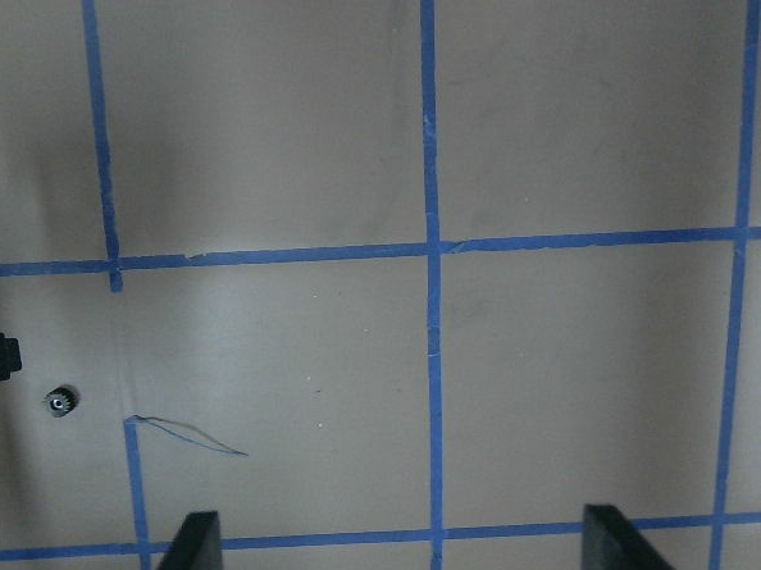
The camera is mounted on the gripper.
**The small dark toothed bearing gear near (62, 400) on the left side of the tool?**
Yes.

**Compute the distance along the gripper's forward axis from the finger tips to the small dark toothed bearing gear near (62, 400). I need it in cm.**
~30.1 cm.

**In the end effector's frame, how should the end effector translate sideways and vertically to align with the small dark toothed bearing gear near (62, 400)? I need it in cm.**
Left by 24.1 cm / down by 4.9 cm.

